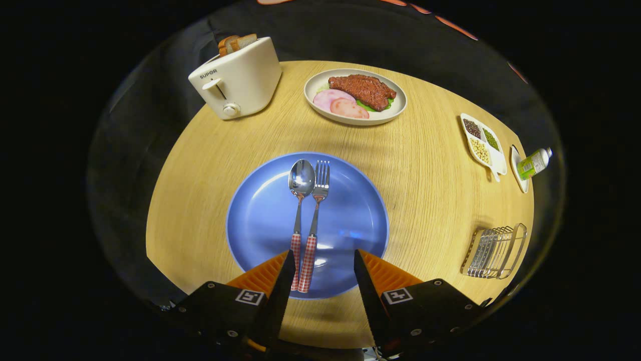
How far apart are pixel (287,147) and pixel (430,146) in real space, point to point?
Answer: 9.8 in
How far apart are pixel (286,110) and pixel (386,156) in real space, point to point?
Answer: 8.3 in
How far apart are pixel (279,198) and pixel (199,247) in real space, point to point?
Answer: 7.2 in
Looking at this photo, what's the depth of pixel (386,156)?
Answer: 9.3 in
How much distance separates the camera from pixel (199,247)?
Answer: 7.8 in
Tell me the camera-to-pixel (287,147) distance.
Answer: 9.9 in
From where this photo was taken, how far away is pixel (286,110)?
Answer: 11.1 in
